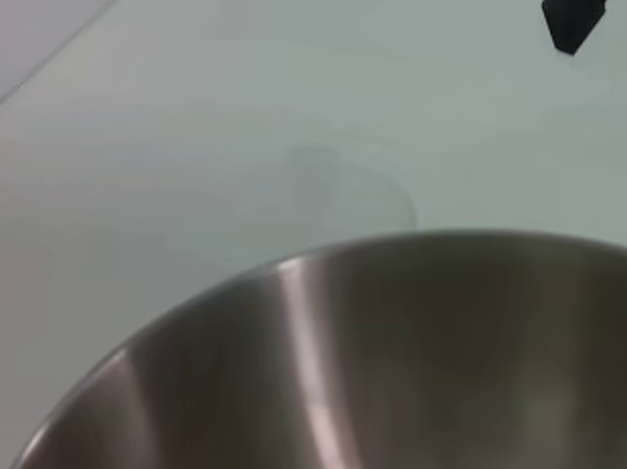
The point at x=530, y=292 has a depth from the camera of 36.8 cm.
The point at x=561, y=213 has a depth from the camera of 51.1 cm.
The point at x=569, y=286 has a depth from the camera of 36.4 cm.
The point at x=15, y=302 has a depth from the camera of 49.1 cm.
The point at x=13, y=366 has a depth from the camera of 46.2 cm.
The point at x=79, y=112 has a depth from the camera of 60.6 cm.
